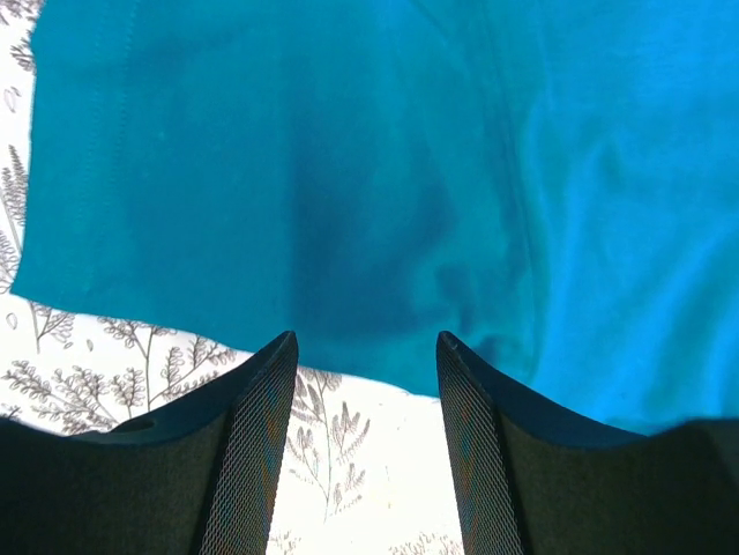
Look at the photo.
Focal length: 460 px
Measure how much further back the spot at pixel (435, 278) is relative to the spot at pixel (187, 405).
about 76 millimeters

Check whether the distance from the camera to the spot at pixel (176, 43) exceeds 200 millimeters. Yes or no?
no

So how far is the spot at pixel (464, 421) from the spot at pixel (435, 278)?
about 68 millimeters

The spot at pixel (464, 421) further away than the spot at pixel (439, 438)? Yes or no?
no

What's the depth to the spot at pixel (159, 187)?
about 145 millimeters

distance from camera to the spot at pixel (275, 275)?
about 159 millimeters

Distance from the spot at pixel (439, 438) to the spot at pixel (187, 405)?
about 135 millimeters

